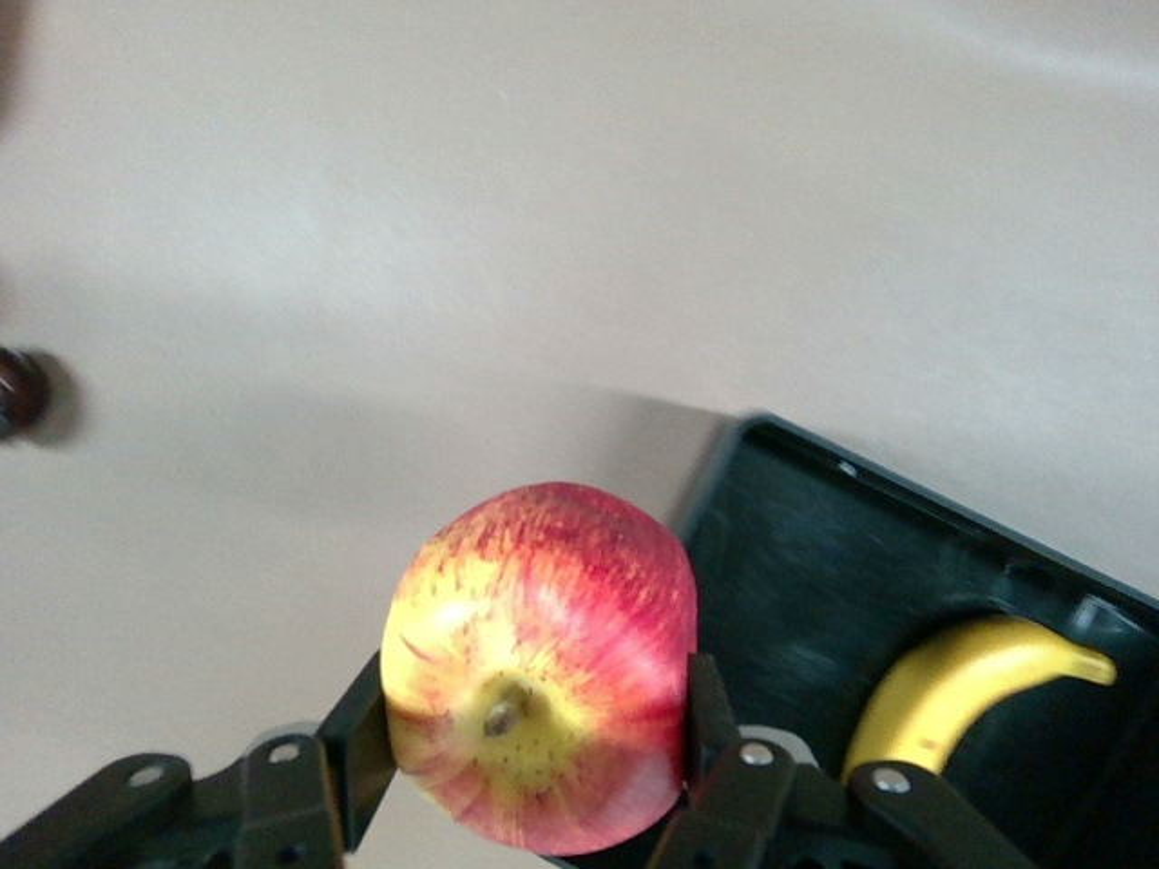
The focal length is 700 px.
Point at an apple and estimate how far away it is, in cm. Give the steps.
Pixel: (540, 632)
Opposite edges: (383, 652), (686, 680)
Size in the image = sqrt((686 - 383)^2 + (680 - 652)^2) = 304 px
Actual size: about 5.9 cm
Depth = focal length * actual size / size in the image = 700 * 5.9 / 304 = 13.6 cm
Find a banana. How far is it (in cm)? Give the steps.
Pixel: (987, 659)
Opposite edges: (850, 749), (1064, 637)
Size in the image = sqrt((1064 - 850)^2 + (749 - 637)^2) = 242 px
Actual size: about 13.2 cm
Depth = focal length * actual size / size in the image = 700 * 13.2 / 242 = 38.2 cm
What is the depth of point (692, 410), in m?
0.407
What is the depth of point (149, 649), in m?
0.452
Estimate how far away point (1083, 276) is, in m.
0.384
